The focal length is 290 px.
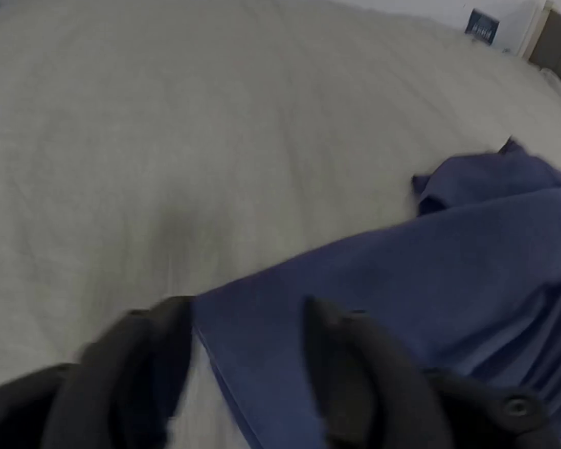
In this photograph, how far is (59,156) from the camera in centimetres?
17.9

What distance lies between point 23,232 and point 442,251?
0.946 ft

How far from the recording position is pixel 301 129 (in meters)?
0.25

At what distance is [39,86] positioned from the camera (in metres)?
0.22

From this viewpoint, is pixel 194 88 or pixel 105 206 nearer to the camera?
pixel 105 206

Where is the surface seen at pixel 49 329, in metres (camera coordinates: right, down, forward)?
(-0.123, 0.065, 0.121)

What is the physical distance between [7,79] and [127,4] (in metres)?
0.33

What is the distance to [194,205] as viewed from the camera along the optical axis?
0.606 feet

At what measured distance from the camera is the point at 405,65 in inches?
15.87

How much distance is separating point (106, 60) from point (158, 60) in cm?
6.8

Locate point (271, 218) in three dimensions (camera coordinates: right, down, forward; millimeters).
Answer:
(-6, -4, 192)

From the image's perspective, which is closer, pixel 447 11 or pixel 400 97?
pixel 400 97

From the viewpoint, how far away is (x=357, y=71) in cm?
34.6

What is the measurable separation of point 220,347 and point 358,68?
374mm

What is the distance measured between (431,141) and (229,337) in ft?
0.91

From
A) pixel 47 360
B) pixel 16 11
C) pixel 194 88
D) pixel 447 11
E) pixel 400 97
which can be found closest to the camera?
pixel 47 360

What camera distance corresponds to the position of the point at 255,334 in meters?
0.15

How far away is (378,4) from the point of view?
2.402ft

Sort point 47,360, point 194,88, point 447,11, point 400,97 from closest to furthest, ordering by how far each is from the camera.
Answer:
1. point 47,360
2. point 194,88
3. point 400,97
4. point 447,11

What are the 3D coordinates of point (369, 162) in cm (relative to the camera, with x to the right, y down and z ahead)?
(7.8, -5.2, 24.3)

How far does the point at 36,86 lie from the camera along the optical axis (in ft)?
0.71

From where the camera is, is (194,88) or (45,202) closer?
(45,202)

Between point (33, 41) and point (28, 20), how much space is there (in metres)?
0.17
